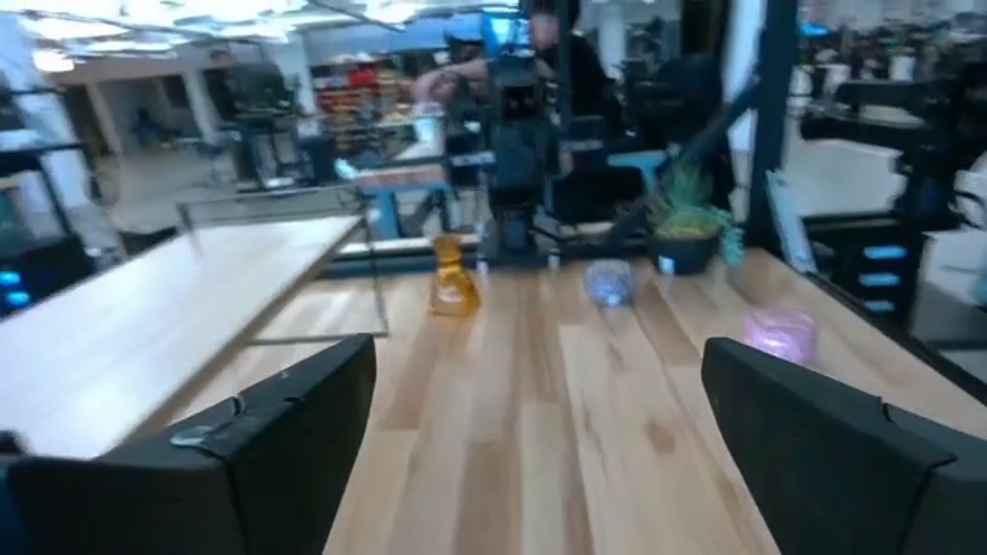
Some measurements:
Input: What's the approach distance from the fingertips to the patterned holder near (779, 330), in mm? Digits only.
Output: 334
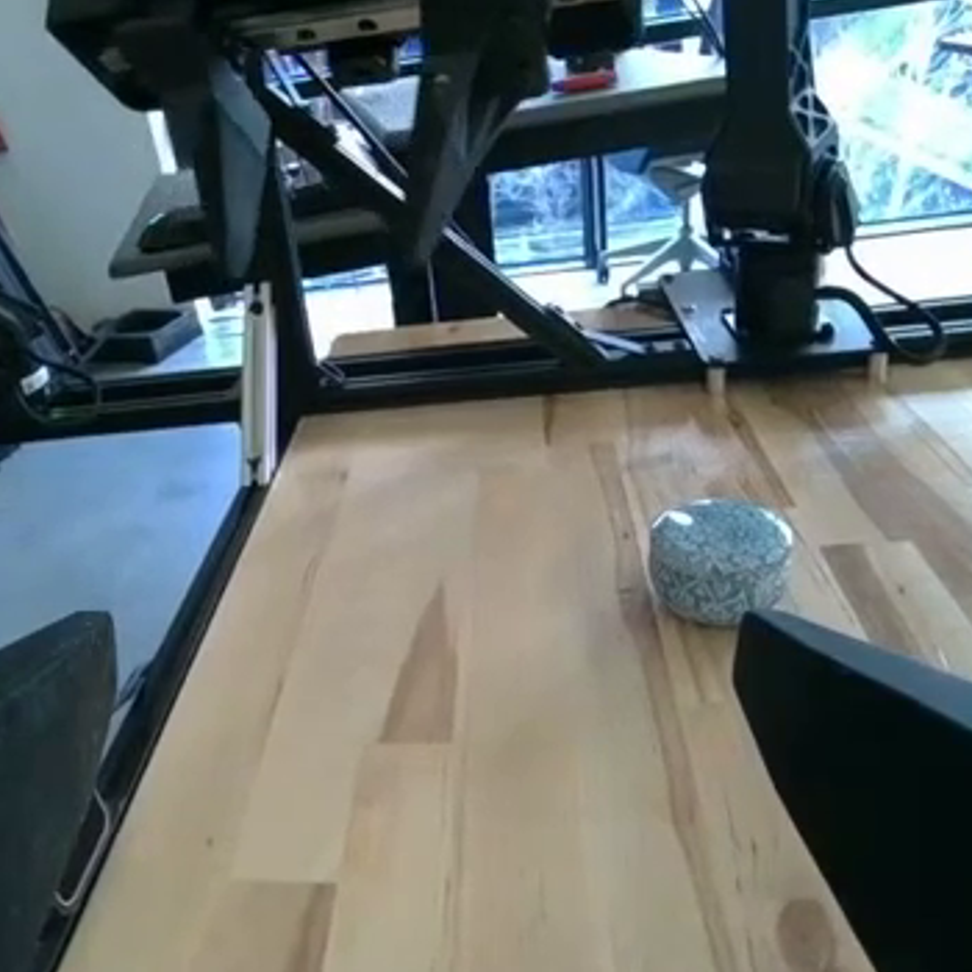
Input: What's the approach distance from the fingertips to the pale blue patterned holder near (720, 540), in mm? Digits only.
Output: 278
